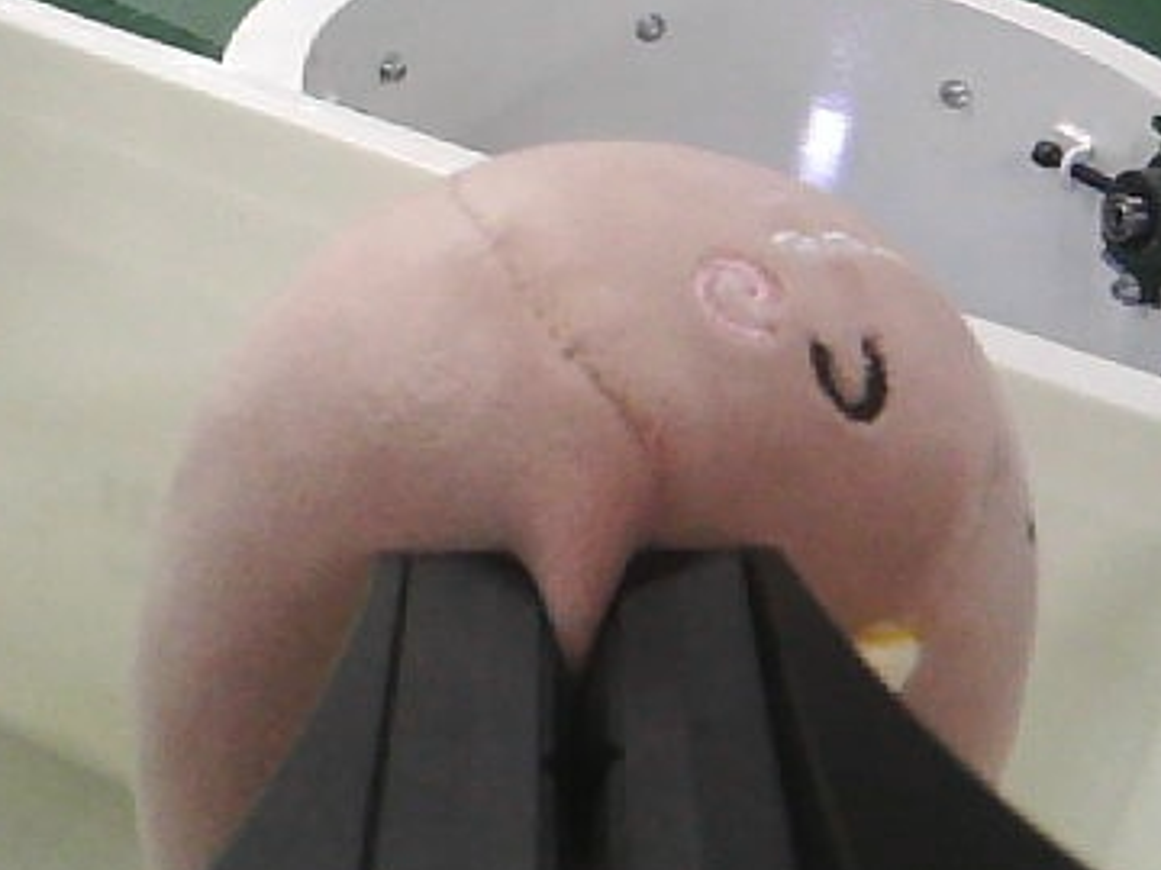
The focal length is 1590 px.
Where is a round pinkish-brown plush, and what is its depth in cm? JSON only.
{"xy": [578, 359], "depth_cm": 11.6}
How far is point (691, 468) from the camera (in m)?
0.115
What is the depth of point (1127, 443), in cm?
28.8
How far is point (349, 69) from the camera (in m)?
0.852
